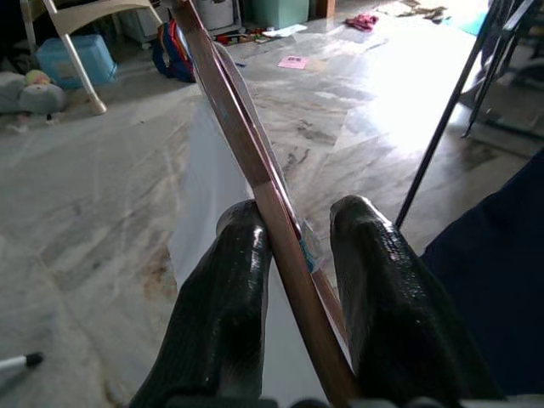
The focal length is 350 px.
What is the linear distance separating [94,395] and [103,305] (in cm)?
20.9

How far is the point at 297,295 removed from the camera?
7.9 cm

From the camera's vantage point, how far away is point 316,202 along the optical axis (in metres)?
1.117

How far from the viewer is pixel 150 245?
3.338 feet

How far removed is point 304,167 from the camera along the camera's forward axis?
4.057 ft

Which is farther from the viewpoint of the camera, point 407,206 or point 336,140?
point 336,140

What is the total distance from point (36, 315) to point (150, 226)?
1.193 ft

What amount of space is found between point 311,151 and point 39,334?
990 millimetres

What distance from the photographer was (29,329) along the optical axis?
85.8 centimetres

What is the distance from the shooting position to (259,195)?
0.090m

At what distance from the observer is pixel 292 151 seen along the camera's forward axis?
1300 mm

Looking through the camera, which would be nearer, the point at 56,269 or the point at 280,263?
the point at 280,263

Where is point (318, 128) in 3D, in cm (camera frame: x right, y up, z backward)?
(19.2, 28.7, -140.1)

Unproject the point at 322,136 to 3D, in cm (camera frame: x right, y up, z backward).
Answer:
(20.4, 24.9, -136.4)

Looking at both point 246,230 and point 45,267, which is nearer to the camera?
point 246,230

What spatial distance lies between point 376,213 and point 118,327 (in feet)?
3.027

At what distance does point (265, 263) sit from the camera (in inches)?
2.86

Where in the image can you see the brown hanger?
(246, 144)
